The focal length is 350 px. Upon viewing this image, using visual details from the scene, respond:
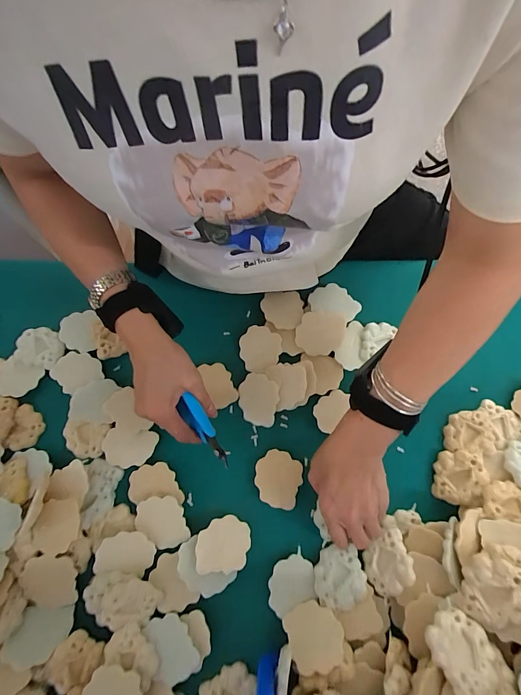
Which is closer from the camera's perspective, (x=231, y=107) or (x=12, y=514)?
(x=231, y=107)

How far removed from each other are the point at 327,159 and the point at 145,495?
0.399 metres

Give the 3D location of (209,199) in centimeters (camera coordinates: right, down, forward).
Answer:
(-3.1, -9.0, 21.1)

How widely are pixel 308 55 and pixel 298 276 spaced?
27.2 centimetres

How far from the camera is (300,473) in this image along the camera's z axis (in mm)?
429

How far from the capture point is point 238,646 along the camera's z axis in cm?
38.3

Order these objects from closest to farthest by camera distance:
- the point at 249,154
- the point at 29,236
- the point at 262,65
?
1. the point at 262,65
2. the point at 249,154
3. the point at 29,236

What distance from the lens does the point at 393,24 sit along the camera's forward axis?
0.140m

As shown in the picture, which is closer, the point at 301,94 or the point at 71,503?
the point at 301,94

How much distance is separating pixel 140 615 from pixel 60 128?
1.485 ft

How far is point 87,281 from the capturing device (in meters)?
0.354

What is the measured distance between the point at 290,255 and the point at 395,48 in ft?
0.580

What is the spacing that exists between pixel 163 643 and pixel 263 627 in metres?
0.108

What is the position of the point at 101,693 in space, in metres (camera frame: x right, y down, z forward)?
(-0.157, 0.341, 0.341)

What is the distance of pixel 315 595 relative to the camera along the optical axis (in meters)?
0.387

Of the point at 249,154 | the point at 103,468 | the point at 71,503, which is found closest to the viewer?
the point at 249,154

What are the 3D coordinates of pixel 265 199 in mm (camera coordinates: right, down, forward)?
(3, -90, 210)

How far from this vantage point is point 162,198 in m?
0.211

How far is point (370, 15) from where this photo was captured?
137 millimetres

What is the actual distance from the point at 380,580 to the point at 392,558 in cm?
2.7

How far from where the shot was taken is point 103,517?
0.413 meters

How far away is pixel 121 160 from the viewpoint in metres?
0.194

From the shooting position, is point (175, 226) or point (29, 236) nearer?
point (175, 226)
